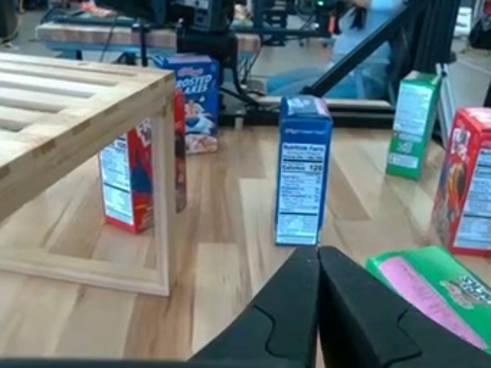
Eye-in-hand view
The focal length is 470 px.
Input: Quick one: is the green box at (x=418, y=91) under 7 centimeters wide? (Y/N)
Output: Y
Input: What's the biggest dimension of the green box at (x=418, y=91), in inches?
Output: 5.0 inches
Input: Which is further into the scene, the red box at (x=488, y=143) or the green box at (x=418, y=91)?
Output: The green box
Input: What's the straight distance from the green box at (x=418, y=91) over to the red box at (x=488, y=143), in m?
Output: 0.173 meters
